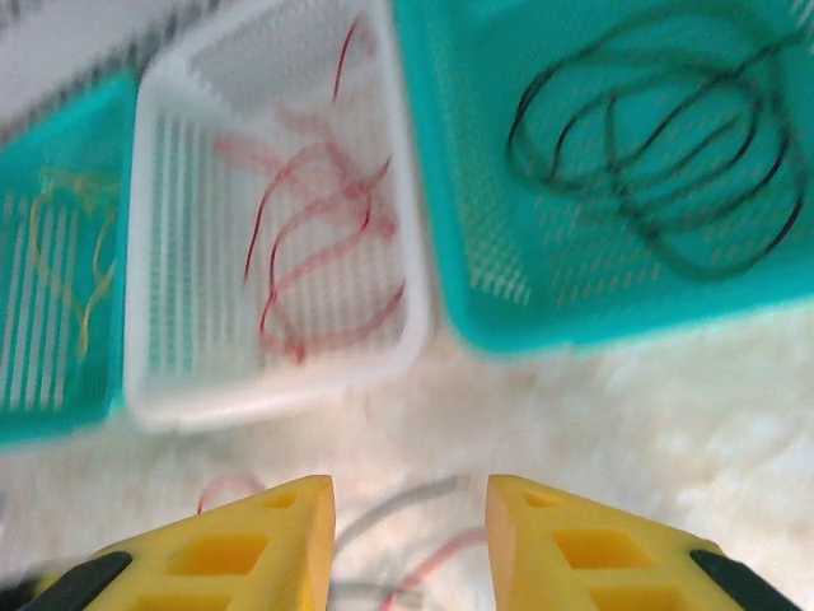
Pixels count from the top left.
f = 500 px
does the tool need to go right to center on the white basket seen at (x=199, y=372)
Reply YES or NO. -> NO
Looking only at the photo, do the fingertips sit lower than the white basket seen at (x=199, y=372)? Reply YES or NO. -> YES
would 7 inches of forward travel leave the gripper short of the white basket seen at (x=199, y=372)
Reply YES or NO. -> YES
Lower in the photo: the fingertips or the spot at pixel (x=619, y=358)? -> the fingertips
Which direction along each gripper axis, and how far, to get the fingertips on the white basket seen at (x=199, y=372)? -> 7.1 inches to the left, 6.4 inches down, 11.7 inches forward
